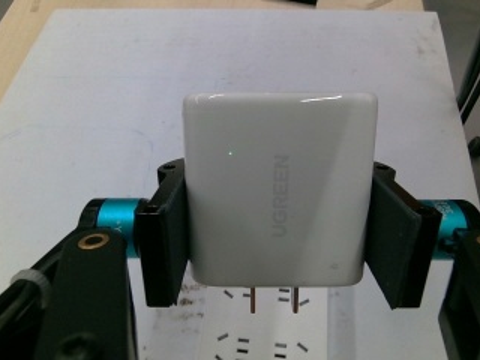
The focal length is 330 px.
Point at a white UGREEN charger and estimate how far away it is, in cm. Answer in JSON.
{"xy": [279, 146], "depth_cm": 8.5}
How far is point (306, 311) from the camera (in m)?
0.226
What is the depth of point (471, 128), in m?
0.928
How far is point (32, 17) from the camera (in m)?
0.459
